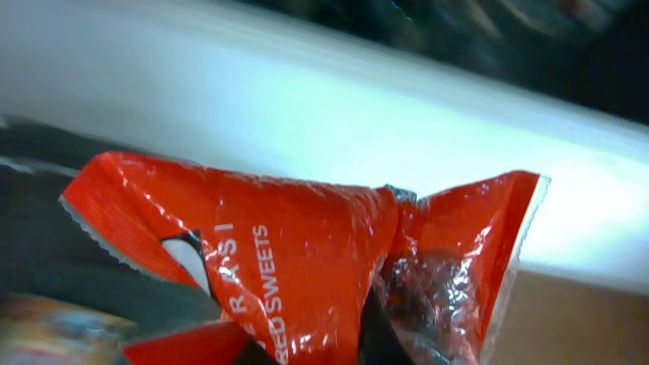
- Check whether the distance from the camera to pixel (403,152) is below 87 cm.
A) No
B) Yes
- B
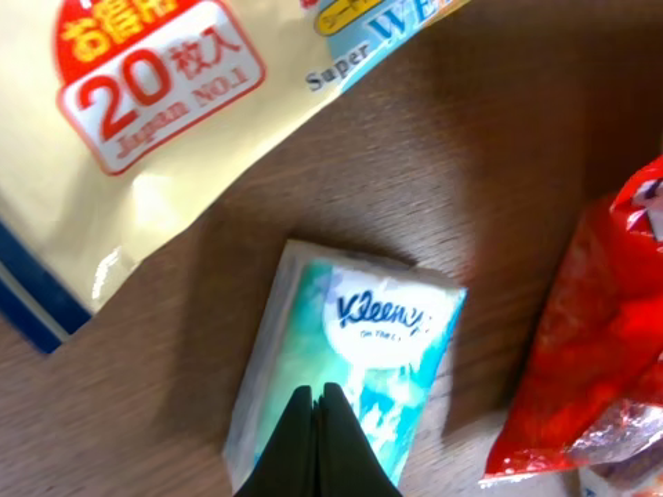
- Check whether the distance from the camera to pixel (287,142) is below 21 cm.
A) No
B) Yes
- B
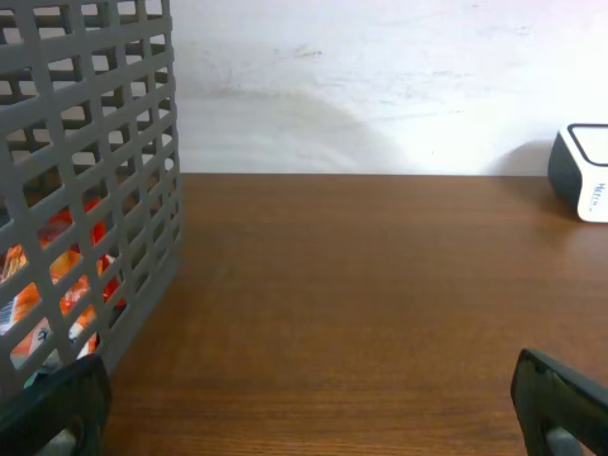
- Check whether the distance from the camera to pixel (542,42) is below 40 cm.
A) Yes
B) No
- B
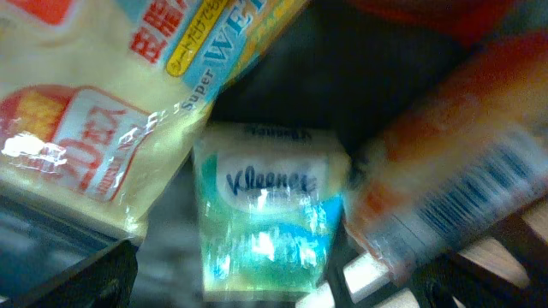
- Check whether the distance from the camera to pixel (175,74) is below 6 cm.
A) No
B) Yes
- A
